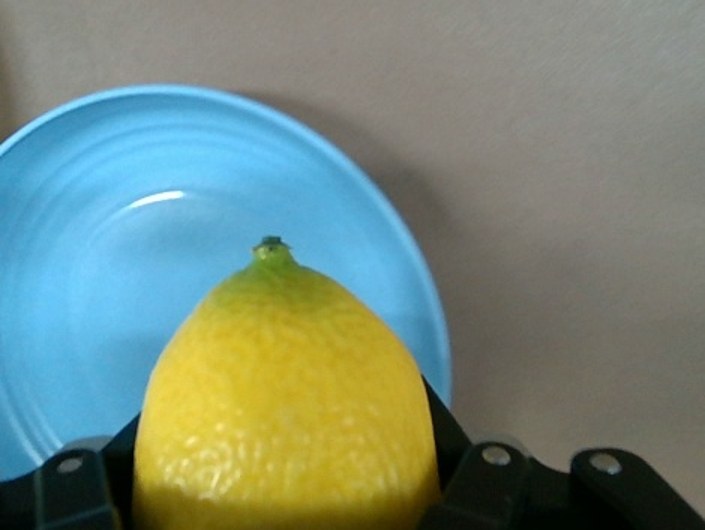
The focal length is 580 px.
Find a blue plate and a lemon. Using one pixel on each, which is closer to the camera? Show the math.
Blue plate: at (104, 218), depth ≈ 22.9 cm
Lemon: at (287, 425), depth ≈ 9.5 cm
Depths: 9.5 < 22.9
Answer: lemon
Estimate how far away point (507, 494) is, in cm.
9.8
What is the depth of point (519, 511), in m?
0.094
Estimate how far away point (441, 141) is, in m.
0.207
